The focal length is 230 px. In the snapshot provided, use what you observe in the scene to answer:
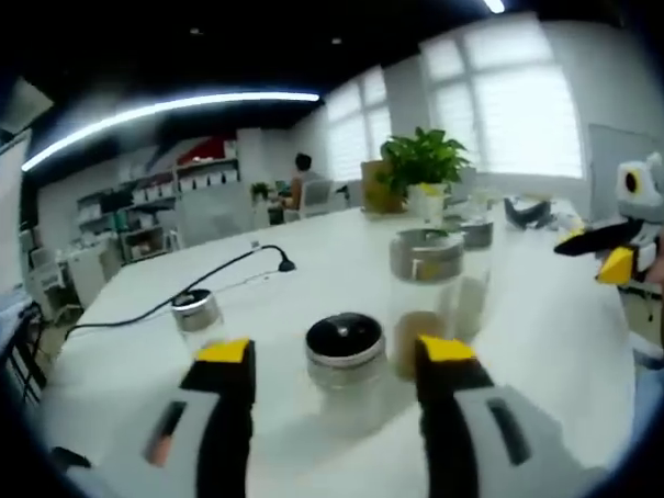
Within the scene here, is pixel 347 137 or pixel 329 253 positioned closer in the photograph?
pixel 329 253

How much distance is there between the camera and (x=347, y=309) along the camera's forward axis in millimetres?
301

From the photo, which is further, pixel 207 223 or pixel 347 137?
pixel 347 137

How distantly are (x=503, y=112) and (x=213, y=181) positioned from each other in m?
4.967

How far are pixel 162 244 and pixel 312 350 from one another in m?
5.122

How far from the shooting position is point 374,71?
2.580 m

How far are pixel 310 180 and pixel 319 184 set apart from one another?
17.6cm

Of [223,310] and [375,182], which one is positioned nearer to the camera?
[223,310]

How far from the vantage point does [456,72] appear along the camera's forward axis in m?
1.672

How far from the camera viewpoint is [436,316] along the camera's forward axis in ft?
0.461

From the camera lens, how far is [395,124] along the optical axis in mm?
2654

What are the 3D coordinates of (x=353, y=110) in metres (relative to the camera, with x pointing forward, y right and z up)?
(3.222, 0.348, 2.248)

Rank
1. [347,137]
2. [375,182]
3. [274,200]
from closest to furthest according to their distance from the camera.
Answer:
[375,182] < [274,200] < [347,137]

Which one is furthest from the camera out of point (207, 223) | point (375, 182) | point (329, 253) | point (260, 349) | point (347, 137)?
point (347, 137)

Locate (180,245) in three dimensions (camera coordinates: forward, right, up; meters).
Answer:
(2.049, -1.606, 0.026)

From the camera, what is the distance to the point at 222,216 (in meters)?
1.286

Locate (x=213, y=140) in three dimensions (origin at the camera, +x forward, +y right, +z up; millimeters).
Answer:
(4158, -2633, 2351)

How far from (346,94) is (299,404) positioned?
13.495 ft

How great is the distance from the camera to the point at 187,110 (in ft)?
10.717

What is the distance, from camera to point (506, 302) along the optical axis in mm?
237

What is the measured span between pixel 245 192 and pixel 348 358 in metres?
1.409

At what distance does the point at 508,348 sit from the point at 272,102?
5.408 metres

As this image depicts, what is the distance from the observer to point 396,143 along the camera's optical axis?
82.2 centimetres
